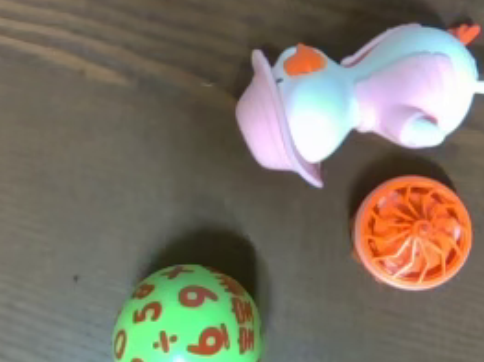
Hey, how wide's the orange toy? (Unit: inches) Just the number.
2.1
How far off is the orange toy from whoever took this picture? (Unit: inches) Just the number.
10.6
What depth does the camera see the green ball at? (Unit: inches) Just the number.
9.3
